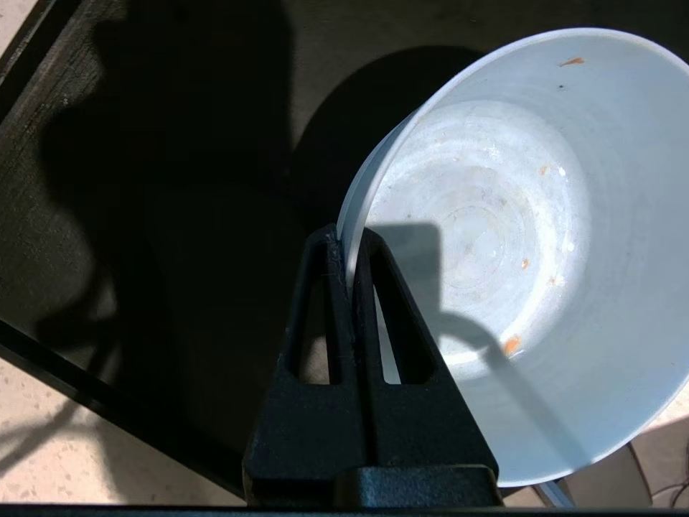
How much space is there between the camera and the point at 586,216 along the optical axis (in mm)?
168

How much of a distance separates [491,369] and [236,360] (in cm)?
9.9

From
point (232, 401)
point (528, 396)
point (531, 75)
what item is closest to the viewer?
point (531, 75)

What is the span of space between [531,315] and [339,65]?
0.384 ft

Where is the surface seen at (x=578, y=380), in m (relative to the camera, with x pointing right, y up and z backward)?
(0.075, -0.040, -0.157)

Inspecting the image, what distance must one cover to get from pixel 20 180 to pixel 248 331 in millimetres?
102

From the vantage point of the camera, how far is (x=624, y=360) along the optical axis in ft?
0.501

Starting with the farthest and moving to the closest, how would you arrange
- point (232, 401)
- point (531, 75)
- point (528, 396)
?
point (232, 401) > point (528, 396) > point (531, 75)

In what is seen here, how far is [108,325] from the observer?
0.176m

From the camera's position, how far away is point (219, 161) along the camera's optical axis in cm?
17.5

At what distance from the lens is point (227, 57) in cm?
16.9

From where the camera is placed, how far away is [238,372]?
0.190m

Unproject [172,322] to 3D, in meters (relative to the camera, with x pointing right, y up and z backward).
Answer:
(-0.069, -0.026, -0.181)

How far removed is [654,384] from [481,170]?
0.083 m

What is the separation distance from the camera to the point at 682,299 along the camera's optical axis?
0.147 metres

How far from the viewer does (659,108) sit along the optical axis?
134 millimetres

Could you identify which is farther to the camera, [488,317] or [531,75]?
[488,317]

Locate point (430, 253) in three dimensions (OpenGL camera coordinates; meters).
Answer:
(0.029, 0.001, -0.167)

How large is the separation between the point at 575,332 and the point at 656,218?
4.4 centimetres

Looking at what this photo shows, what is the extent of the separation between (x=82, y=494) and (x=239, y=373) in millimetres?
88

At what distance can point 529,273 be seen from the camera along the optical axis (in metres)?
0.174

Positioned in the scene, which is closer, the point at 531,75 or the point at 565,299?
the point at 531,75

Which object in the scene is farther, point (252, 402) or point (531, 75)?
point (252, 402)
